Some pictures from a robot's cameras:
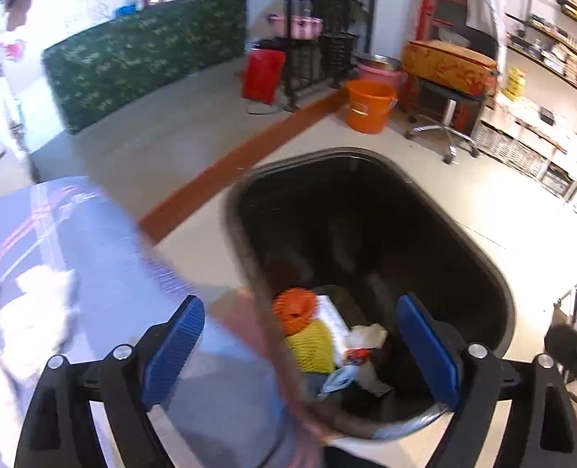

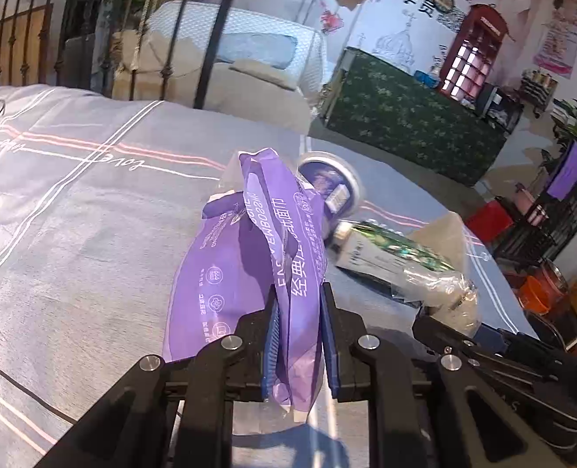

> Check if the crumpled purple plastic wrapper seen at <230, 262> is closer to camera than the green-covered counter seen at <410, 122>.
yes
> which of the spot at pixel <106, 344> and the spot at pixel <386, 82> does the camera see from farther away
the spot at pixel <386, 82>
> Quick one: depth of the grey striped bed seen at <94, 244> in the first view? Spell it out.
eighteen centimetres
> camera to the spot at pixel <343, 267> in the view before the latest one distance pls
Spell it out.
forty-six centimetres
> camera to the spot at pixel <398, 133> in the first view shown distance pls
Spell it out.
one hundred forty-five centimetres
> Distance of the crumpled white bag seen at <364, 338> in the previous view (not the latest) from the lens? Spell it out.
forty-two centimetres
